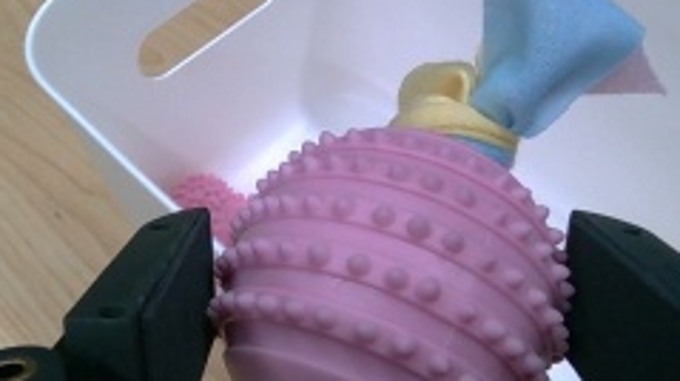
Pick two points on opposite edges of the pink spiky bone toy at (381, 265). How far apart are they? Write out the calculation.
True size ≈ 4.9 cm
Edge pixels: (233, 227), (561, 313)
Size in pixels = √((561 - 233)² + (313 - 227)²) = 339 px
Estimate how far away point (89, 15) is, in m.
0.22
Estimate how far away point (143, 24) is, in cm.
24.6
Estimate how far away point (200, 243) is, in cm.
9.2
